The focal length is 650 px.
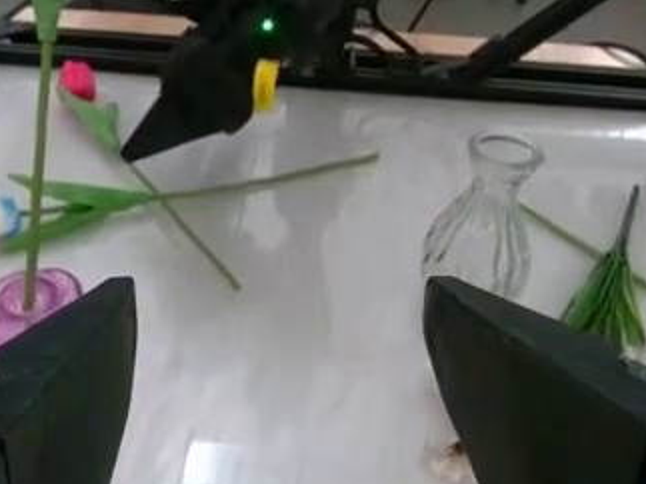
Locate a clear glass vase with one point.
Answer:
(481, 219)

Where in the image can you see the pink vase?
(21, 315)

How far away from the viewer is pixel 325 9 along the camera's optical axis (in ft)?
1.187

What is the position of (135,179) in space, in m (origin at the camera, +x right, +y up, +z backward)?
(-0.149, 0.050, -0.496)

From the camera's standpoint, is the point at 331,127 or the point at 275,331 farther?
the point at 331,127

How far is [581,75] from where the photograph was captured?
27.83 inches

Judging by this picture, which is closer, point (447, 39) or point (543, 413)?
point (543, 413)

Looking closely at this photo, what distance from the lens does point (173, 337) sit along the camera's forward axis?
1.239ft

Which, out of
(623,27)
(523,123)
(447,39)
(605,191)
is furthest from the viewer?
(623,27)

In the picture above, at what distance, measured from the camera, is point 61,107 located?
57.3 centimetres

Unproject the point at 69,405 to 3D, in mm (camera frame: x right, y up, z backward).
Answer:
(-29, -19, -71)

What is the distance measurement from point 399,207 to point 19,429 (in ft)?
1.500

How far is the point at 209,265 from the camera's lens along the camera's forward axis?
43.1cm

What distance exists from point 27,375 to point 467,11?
374.5 cm

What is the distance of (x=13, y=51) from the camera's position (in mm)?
638

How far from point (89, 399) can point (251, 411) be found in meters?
0.277

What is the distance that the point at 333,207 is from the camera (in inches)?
19.54

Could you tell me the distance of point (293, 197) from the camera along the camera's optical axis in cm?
50.3
